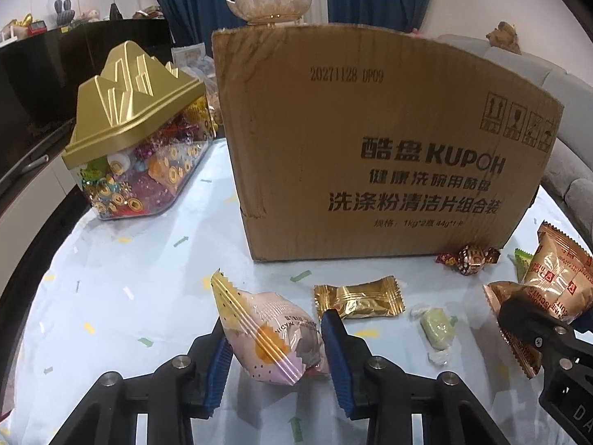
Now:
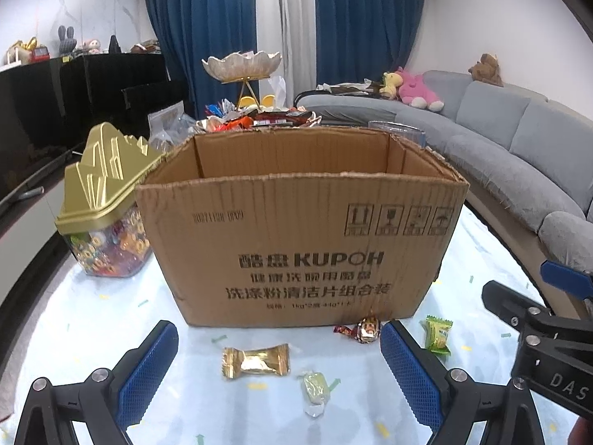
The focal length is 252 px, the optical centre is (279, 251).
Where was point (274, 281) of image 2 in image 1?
[396, 183]
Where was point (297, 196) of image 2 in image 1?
[445, 67]
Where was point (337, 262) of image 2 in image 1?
[467, 163]
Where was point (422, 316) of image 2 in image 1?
[509, 250]
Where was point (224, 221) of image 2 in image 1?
[355, 83]
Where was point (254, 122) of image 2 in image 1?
hidden
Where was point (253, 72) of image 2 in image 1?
[285, 11]
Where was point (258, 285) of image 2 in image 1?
[375, 188]
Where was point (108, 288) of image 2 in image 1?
[131, 231]
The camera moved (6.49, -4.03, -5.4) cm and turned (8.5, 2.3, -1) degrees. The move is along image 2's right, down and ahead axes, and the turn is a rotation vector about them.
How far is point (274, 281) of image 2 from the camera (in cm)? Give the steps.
In image 1: (396, 183)
Lens distortion: too large to triangulate
Estimated depth: about 18.7 cm
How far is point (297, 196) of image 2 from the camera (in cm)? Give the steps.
In image 1: (445, 67)
Lens distortion: too large to triangulate
Estimated depth: about 14.2 cm
